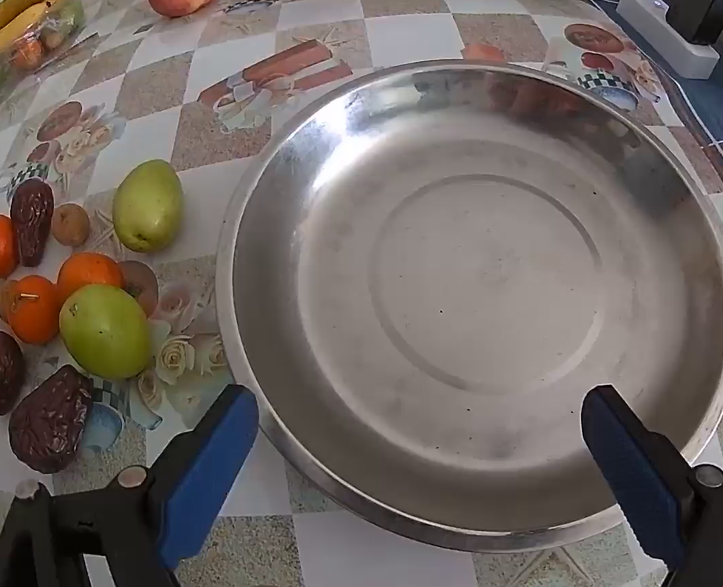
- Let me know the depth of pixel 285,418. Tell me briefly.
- Estimated at 13.8 cm.
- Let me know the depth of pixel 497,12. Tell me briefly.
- Estimated at 26.5 cm.
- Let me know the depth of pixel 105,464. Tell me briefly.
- Estimated at 16.2 cm.
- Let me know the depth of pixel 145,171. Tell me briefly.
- Estimated at 18.8 cm.
